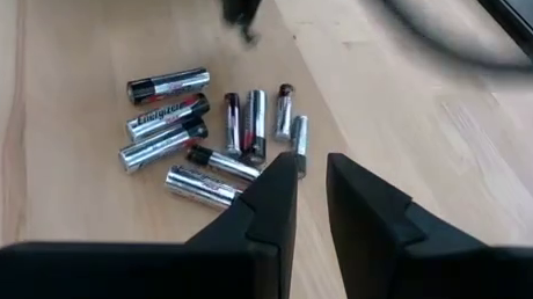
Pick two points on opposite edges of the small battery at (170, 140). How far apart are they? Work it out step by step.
Physical span ≈ 4.9 cm
Edge pixels: (122, 163), (204, 124)
Span in pixels = √((204 − 122)² + (163 − 124)²) = 91 px
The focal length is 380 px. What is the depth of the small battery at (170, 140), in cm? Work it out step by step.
Depth = focal length × physical span ÷ span in pixels = 380 × 4.9 ÷ 91 = 20.5 cm
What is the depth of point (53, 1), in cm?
25.3
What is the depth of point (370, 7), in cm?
38.3
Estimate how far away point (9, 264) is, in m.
0.03
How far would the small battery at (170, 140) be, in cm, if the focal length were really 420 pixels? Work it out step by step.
Depth = focal length × physical span ÷ span in pixels = 420 × 4.9 ÷ 91 = 22.6 cm
